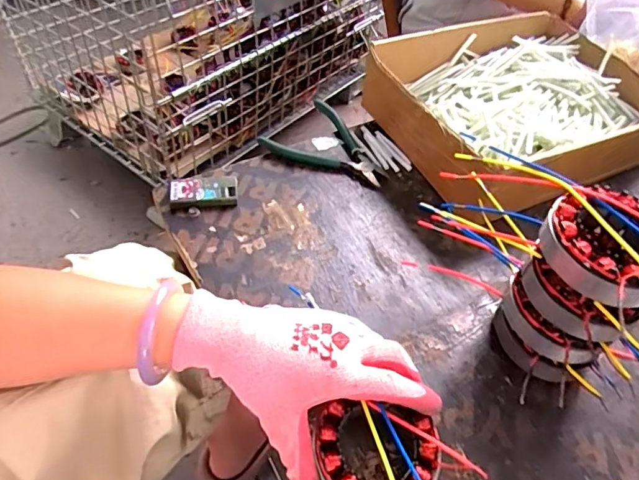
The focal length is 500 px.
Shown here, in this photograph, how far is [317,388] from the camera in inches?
13.01

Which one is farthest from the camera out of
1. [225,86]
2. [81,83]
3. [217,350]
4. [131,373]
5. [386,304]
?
[81,83]

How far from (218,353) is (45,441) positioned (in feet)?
0.437

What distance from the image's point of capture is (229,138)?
117.8 centimetres

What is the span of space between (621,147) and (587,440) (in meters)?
0.320

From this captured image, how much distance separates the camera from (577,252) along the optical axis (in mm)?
321

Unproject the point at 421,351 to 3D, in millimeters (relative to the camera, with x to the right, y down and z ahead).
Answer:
(88, 94, 431)

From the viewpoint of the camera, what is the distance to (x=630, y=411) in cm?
41.4

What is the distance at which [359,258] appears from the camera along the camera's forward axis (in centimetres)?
48.7

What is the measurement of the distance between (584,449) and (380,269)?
0.716ft

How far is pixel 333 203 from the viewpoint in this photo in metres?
0.533

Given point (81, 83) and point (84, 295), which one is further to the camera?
point (81, 83)

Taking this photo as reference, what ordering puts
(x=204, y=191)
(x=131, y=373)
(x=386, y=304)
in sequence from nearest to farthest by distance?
1. (x=131, y=373)
2. (x=386, y=304)
3. (x=204, y=191)

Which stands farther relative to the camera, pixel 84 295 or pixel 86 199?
pixel 86 199

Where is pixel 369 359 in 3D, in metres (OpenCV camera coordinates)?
(0.035, 0.081, 0.346)

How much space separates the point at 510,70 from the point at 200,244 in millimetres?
452

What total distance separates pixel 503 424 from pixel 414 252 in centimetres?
17.4

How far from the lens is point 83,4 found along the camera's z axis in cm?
116.9

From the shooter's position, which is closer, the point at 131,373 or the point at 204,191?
the point at 131,373

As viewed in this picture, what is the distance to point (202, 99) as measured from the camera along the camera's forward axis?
103.2 cm

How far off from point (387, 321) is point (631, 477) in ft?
0.713

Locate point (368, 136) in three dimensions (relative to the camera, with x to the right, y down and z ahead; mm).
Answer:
(60, -126, 588)

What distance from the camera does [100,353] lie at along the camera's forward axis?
13.11 inches
